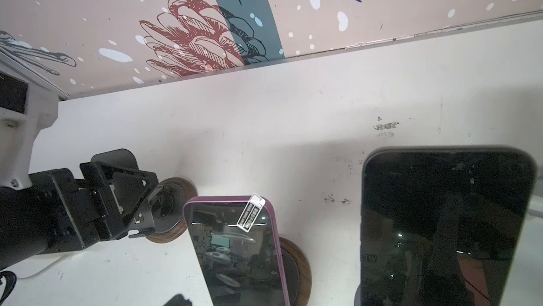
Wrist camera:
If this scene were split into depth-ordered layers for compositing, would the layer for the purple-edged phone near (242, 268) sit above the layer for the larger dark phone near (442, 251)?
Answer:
No
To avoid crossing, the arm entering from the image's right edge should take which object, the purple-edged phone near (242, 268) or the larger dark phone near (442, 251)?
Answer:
The larger dark phone
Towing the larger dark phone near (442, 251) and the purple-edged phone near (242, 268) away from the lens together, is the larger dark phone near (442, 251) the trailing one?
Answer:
Yes
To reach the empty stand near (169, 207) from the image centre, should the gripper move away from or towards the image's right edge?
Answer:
Away from
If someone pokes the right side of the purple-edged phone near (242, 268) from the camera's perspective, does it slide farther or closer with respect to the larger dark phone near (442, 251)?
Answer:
Farther
